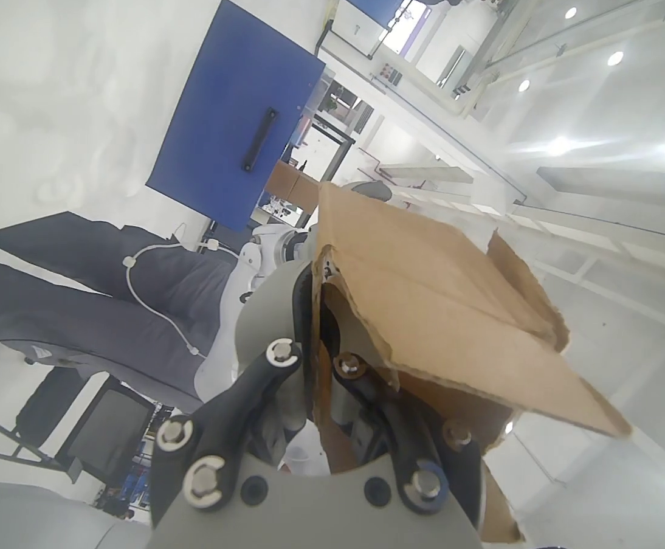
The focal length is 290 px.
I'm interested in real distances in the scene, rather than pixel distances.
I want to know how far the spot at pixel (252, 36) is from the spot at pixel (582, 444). 19 ft.
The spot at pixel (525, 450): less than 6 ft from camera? Nope.
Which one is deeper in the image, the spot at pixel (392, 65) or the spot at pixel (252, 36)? The spot at pixel (392, 65).
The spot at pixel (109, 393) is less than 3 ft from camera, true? Nope.
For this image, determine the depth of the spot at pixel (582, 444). 13 ft.
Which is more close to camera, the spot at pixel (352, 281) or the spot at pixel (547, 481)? The spot at pixel (352, 281).
